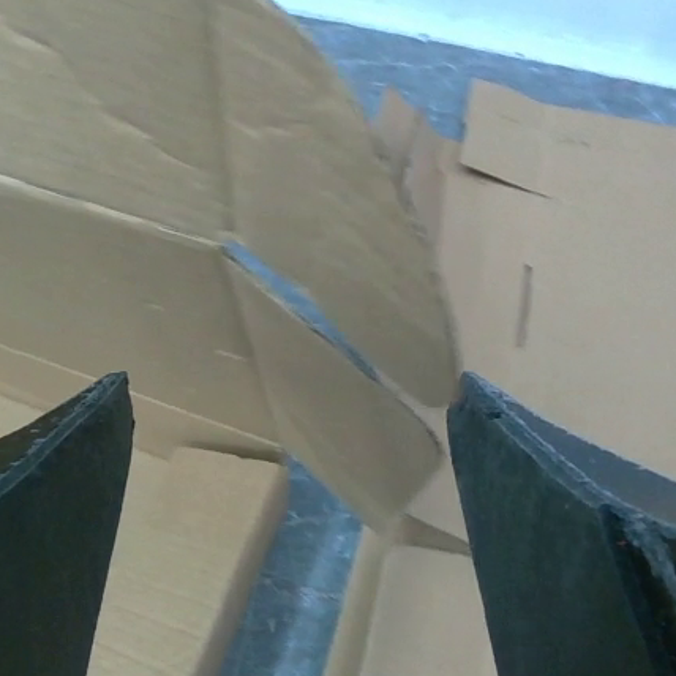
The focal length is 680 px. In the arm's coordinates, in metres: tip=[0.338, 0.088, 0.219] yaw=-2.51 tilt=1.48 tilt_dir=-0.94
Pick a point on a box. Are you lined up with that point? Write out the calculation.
Box: pixel (8, 180)
Spot straight below the gripper: (284, 588)
Gap right in the picture ≈ -0.068 m
Gap up in the picture ≈ 0.046 m
Picture right, in the arm's axes = (cos(yaw), sin(yaw)) = (cos(-2.51), sin(-2.51)) = (-0.807, -0.590)
Picture up, in the arm's axes = (-sin(yaw), cos(yaw)) = (0.590, -0.807)
Move = gap right · picture right + gap up · picture up = -0.068 · (-0.807, -0.590) + 0.046 · (0.590, -0.807) = (0.082, 0.003) m
Goal = tip + move = (0.338, 0.088) + (0.082, 0.003) = (0.420, 0.091) m
Distance to move = √(0.082² + 0.003²) = 0.082 m
Lined up (within 0.02 m)? 0.082 ≥ 0.02, so no
